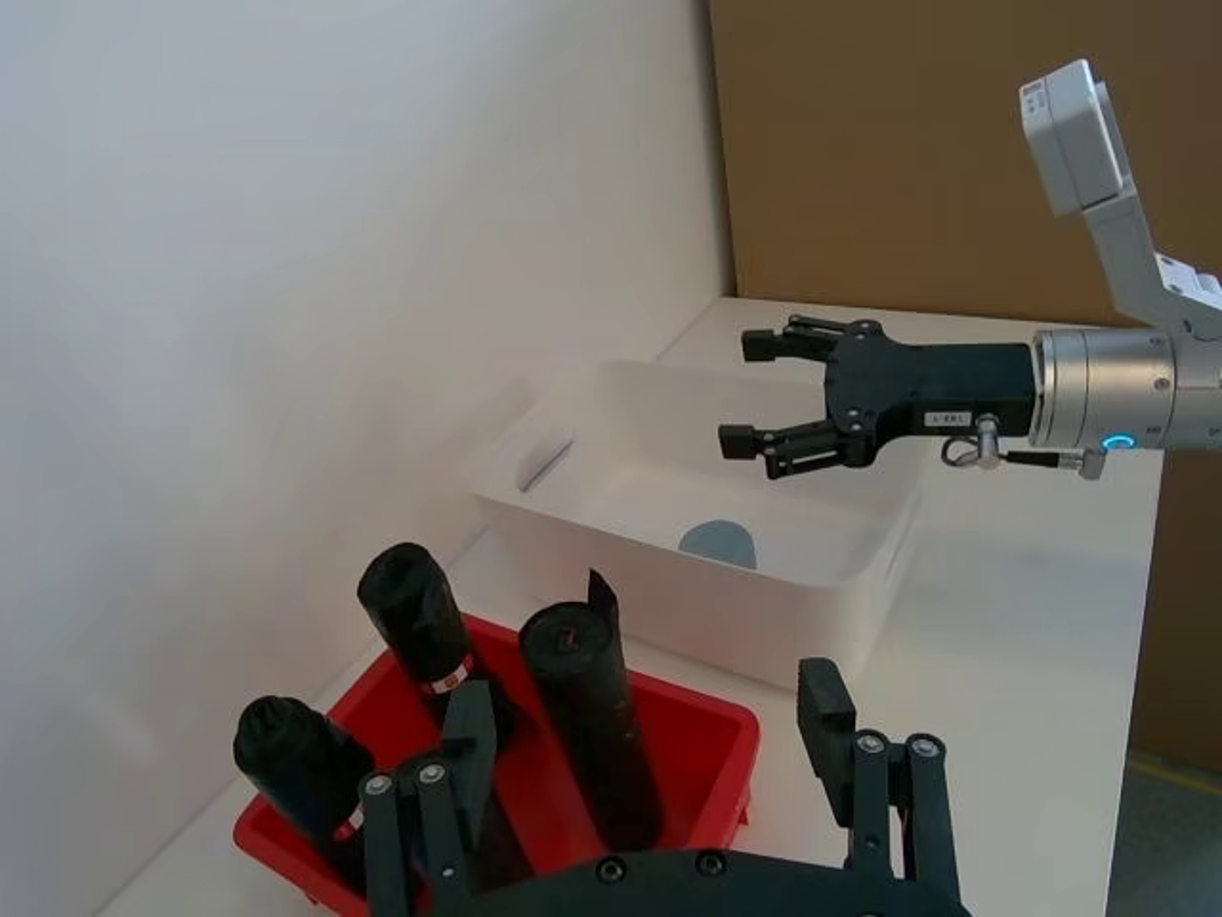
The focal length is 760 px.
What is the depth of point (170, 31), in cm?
39.2
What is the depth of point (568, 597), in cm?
55.8
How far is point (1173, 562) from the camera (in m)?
0.886
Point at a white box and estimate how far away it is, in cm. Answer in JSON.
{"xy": [604, 476], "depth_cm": 68.5}
